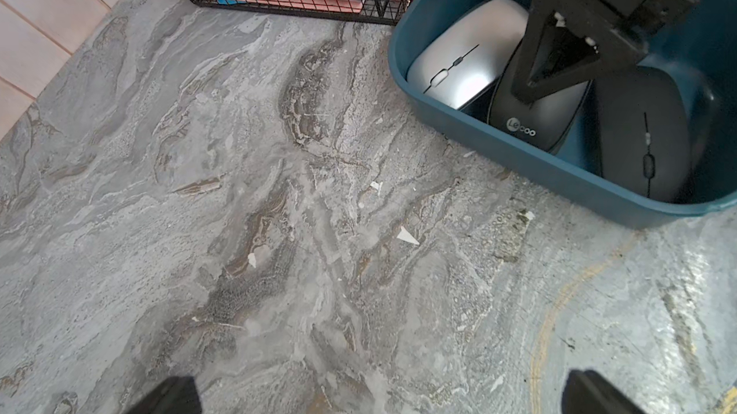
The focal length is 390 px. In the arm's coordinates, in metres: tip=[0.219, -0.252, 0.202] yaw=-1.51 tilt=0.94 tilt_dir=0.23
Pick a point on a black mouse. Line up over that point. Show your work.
Black mouse: pixel (644, 134)
Going straight down, the gripper lands at: (443, 374)
Offset right in the image ≈ 0.152 m
Offset up in the image ≈ 0.140 m
Image right, in the arm's axes = (cos(yaw), sin(yaw)) = (cos(-1.51), sin(-1.51)) = (0.061, -0.998)
Image up, in the arm's axes = (-sin(yaw), cos(yaw)) = (0.998, 0.061)
Move = offset right × image right + offset up × image up = 0.152 × (0.061, -0.998) + 0.140 × (0.998, 0.061) = (0.149, -0.143) m
Target = tip + move = (0.219, -0.252) + (0.149, -0.143) = (0.368, -0.395) m
Distance to move = √(0.149² + (-0.143)²) = 0.207 m
Lined up before the move (within 0.02 m)? 0.207 ≥ 0.02, so no
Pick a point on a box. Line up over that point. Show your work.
Box: pixel (586, 184)
Going straight down, the gripper lands at: (443, 374)
Offset right in the image ≈ 0.098 m
Offset up in the image ≈ 0.097 m
Image right, in the arm's axes = (cos(yaw), sin(yaw)) = (cos(-1.51), sin(-1.51)) = (0.061, -0.998)
Image up, in the arm's axes = (-sin(yaw), cos(yaw)) = (0.998, 0.061)
Move = offset right × image right + offset up × image up = 0.098 × (0.061, -0.998) + 0.097 × (0.998, 0.061) = (0.103, -0.092) m
Target = tip + move = (0.219, -0.252) + (0.103, -0.092) = (0.322, -0.344) m
Distance to move = √(0.103² + (-0.092)²) = 0.138 m
Lined up before the move (within 0.02 m)? 0.138 ≥ 0.02, so no
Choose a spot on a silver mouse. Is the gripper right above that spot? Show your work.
Silver mouse: pixel (466, 62)
Going straight down, the gripper lands at: (443, 374)
Offset right in the image ≈ 0.036 m
Offset up in the image ≈ 0.201 m
Image right, in the arm's axes = (cos(yaw), sin(yaw)) = (cos(-1.51), sin(-1.51)) = (0.061, -0.998)
Image up, in the arm's axes = (-sin(yaw), cos(yaw)) = (0.998, 0.061)
Move = offset right × image right + offset up × image up = 0.036 × (0.061, -0.998) + 0.201 × (0.998, 0.061) = (0.203, -0.024) m
Target = tip + move = (0.219, -0.252) + (0.203, -0.024) = (0.422, -0.276) m
Distance to move = √(0.203² + (-0.024)²) = 0.204 m
Lined up (within 0.02 m)? 0.204 ≥ 0.02, so no
